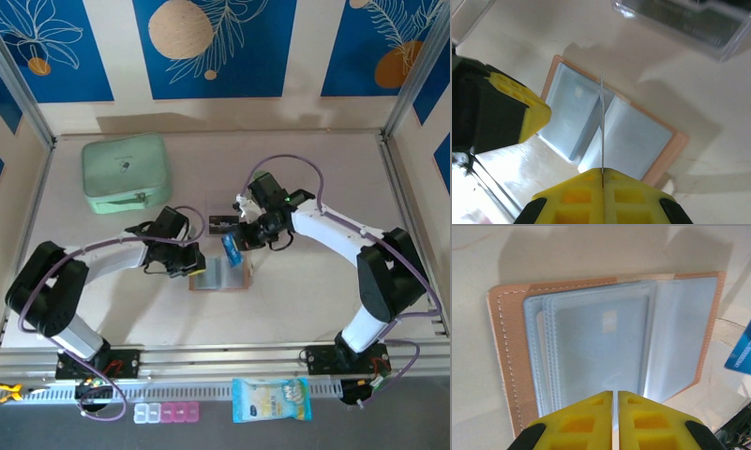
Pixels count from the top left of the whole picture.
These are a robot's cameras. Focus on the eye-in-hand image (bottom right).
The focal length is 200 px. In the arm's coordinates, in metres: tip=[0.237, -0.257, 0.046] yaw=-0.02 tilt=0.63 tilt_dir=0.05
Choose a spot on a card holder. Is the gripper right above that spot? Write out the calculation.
Card holder: at (508, 357)
Where the gripper would land: (585, 371)
Gap right in the image: about -0.035 m
Gap up in the image: about 0.023 m
Image right, in the arm's axes = (cos(yaw), sin(yaw)) = (cos(-0.02), sin(-0.02)) = (1.000, -0.020)
Image up, in the arm's axes = (-sin(yaw), cos(yaw)) = (0.020, 1.000)
Move = gap right * image right + gap up * image up = -0.035 * (1.000, -0.020) + 0.023 * (0.020, 1.000) = (-0.035, 0.024) m
New position = tip + move = (0.237, -0.257) + (-0.035, 0.024) = (0.202, -0.233) m
Distance to move = sqrt((-0.035)^2 + 0.024^2) = 0.042 m
Lined up (within 0.02 m)? 0.042 >= 0.02, so no
